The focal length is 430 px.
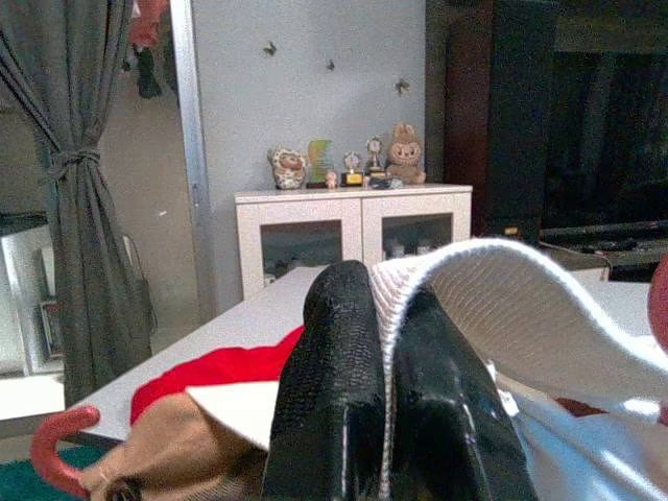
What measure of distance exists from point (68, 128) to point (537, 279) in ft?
4.72

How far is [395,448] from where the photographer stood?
0.200 ft

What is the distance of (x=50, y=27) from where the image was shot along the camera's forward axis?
1.14 meters

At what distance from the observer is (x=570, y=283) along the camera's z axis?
0.240 feet

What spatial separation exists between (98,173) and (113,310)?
16.55 inches

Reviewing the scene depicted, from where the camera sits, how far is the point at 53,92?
3.854 feet

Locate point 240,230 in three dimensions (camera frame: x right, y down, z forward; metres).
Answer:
(-0.274, -0.058, 1.170)

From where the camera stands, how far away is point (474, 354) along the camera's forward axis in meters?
0.06

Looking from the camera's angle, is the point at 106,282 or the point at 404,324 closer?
the point at 404,324

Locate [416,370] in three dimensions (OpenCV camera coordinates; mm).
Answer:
(11, 17, 60)

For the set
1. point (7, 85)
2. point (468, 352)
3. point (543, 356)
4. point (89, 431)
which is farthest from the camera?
point (7, 85)

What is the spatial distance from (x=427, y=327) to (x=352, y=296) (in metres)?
0.01

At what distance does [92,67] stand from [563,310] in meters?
1.47

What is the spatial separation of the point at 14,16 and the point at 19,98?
215 mm

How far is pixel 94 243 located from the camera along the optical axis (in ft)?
4.13

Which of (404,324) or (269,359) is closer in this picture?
(404,324)

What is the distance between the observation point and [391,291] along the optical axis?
7.1cm

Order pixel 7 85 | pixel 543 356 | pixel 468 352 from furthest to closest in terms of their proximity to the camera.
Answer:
1. pixel 7 85
2. pixel 543 356
3. pixel 468 352

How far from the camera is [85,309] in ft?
4.18

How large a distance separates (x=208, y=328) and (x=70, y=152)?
850 millimetres

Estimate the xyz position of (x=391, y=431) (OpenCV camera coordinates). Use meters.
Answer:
(0.008, 0.026, 0.061)

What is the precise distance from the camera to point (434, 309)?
6.8 cm

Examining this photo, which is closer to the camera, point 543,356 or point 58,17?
point 543,356
